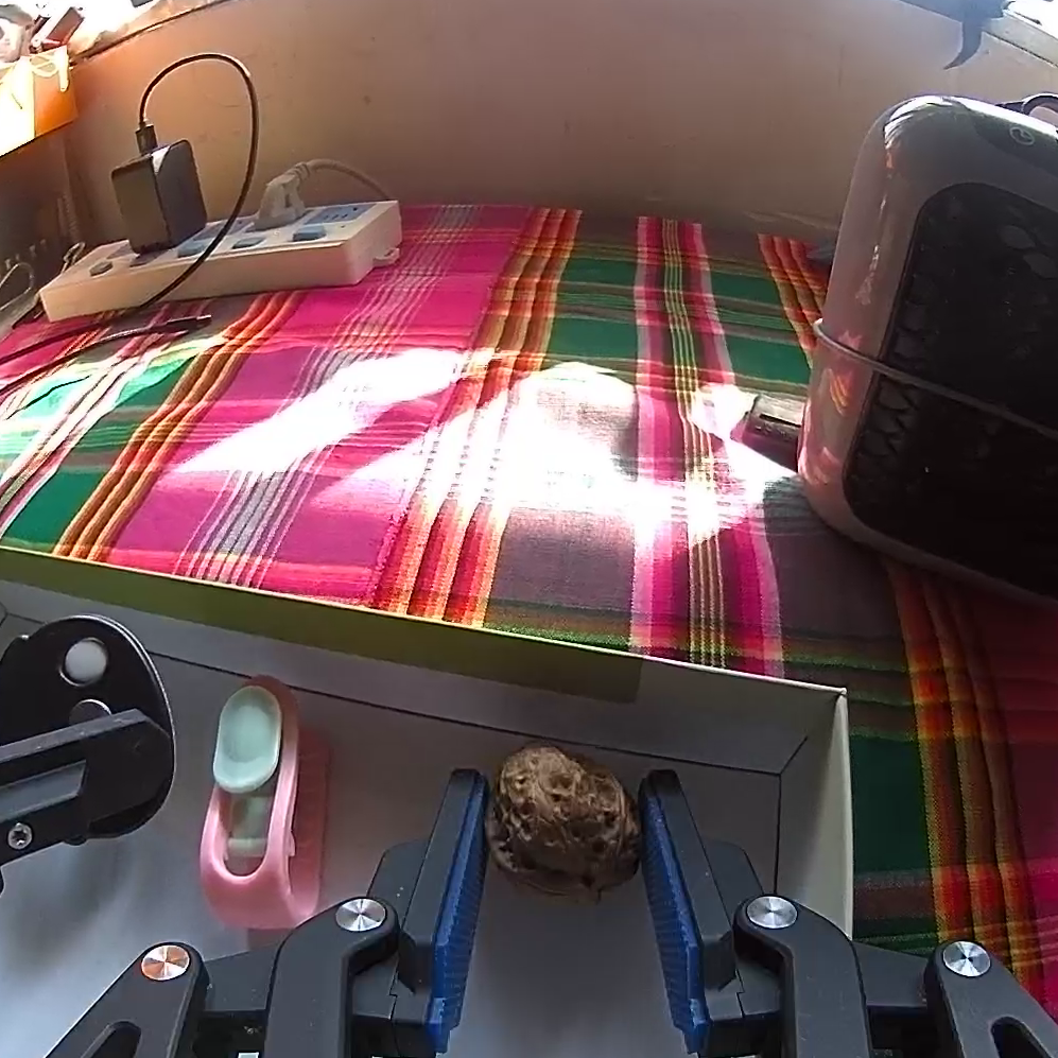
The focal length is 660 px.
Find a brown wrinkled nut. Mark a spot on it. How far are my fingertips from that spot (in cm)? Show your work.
Where the fingertips would meet: at (562, 806), depth ~ 12.9 cm
Brown wrinkled nut: at (565, 835), depth ~ 10.2 cm
Forward = object depth - fingertip depth = 10.2 - 12.9 = -2.7 cm
Right of the fingertips ~ 0.0 cm
Down from the fingertips ~ -0.2 cm
Straight-line distance = sqrt(forward**2 + right**2 + down**2) = sqrt((-2.7)**2 + 0.0**2 + (-0.2)**2) = 2.7 cm
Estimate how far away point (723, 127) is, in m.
0.32
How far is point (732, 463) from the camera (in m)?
0.20
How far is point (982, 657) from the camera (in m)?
0.16
